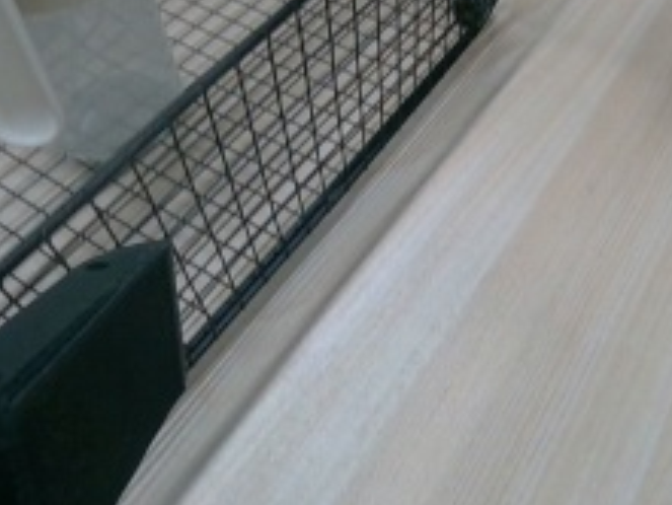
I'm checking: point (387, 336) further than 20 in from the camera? No.
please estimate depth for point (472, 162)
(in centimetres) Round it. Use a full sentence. From the lens, point (472, 162) is about 28 cm away.
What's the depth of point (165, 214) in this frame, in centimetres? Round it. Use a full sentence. The camera sees point (165, 214) at a depth of 27 cm.
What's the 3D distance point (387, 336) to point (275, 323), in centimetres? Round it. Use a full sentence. As the crow flies, point (387, 336) to point (275, 323) is 4 cm.
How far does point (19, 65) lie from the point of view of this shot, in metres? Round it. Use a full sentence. From where the picture was taken, point (19, 65) is about 0.19 m away.
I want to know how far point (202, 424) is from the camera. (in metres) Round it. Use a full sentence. Point (202, 424) appears at a camera distance of 0.23 m.
